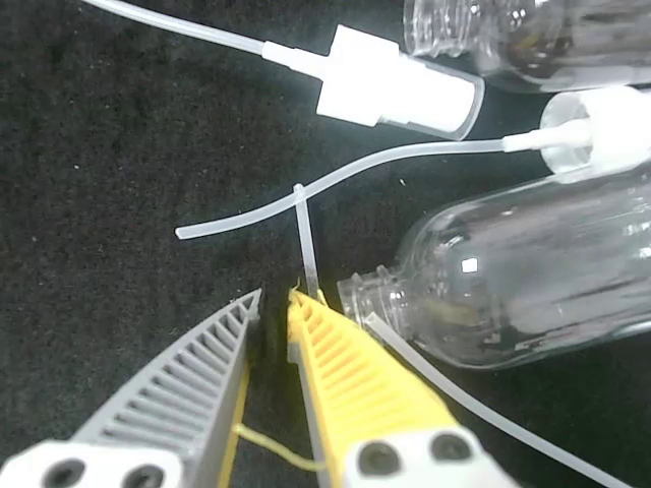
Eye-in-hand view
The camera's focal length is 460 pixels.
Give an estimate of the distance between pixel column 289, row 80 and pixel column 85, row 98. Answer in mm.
62 millimetres
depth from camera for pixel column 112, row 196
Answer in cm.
13.9 centimetres
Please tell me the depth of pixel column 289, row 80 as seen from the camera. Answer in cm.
14.0 centimetres
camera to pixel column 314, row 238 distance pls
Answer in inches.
5.4 inches
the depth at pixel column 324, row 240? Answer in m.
0.137 metres
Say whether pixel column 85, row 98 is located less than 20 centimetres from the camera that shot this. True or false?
True
